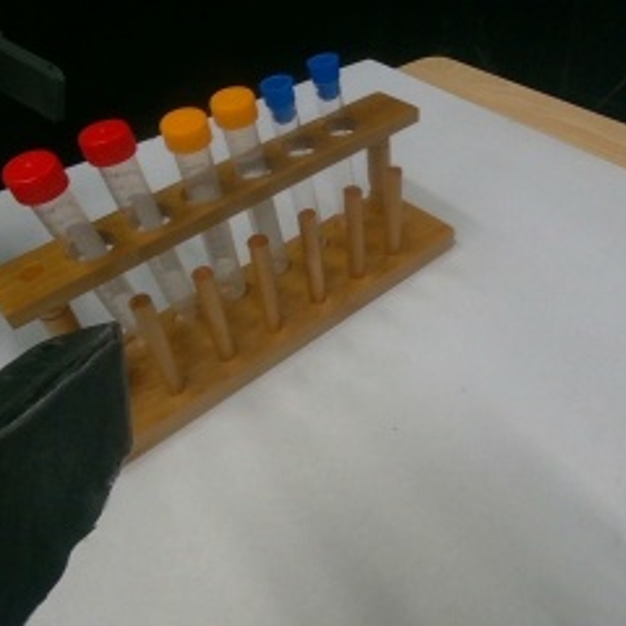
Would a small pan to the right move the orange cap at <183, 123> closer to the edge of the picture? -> yes
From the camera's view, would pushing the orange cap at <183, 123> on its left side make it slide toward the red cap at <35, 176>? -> no
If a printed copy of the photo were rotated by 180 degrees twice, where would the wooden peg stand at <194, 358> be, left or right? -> left
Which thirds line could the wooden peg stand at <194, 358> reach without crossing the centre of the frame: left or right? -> left
